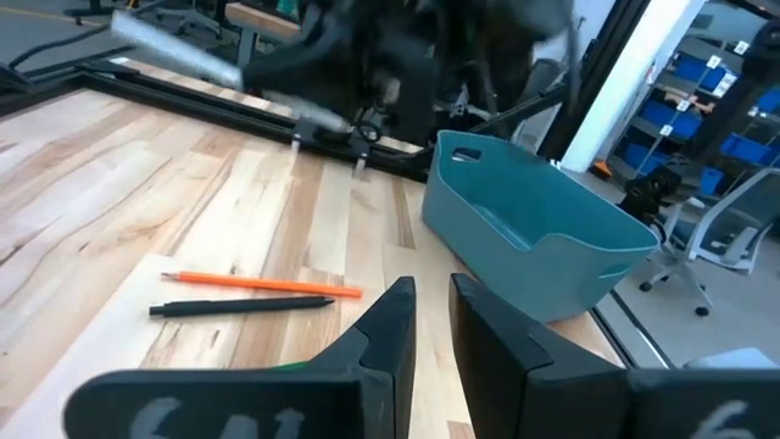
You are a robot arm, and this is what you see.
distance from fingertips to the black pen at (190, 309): 0.260 m
